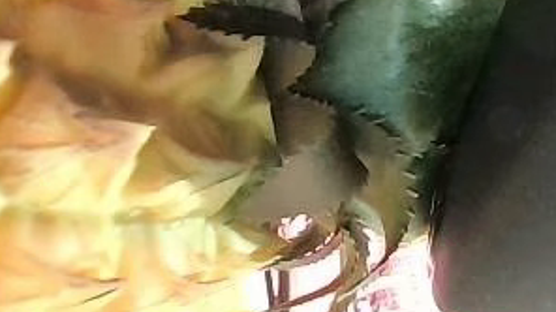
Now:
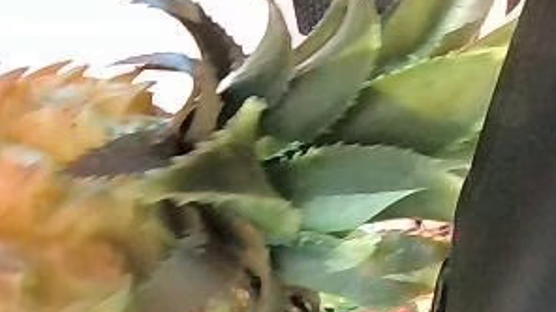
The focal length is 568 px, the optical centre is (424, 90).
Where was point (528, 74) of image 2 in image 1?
on the gripper
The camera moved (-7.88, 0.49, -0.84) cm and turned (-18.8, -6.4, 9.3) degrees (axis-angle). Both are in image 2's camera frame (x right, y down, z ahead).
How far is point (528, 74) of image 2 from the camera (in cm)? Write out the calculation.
Match in image 1: it moves with the camera, so can't triangulate
Depth: about 6.1 cm
